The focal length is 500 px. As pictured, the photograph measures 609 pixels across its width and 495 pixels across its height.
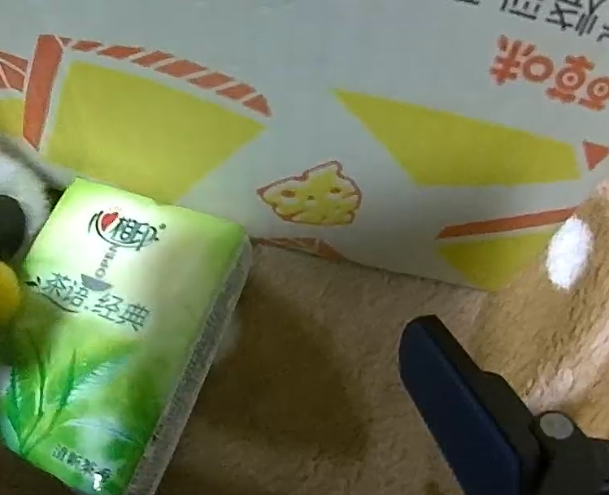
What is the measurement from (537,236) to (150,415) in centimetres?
9.9

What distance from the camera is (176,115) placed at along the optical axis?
0.100 meters

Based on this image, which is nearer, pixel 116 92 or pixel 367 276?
pixel 116 92

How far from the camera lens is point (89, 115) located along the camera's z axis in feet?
0.347

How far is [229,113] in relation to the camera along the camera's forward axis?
0.317 ft

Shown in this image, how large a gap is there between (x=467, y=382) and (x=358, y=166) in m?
0.049

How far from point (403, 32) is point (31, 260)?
0.098 metres

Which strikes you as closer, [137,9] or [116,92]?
[137,9]

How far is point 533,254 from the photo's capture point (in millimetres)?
124

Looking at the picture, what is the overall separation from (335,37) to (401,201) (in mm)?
47

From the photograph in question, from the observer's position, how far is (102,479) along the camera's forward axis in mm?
91

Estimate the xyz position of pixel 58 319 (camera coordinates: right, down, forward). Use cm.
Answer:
(-5.4, 1.8, 10.3)

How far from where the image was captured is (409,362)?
4.47 inches

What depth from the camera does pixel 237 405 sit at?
13.1 cm

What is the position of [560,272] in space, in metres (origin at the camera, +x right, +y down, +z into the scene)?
(0.087, 0.011, 0.154)

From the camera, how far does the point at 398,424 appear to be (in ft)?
0.432

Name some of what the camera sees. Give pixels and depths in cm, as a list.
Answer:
- box (274,27): 7.5 cm
- green tissue pack (111,344): 10.1 cm

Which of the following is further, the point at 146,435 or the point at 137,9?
the point at 146,435
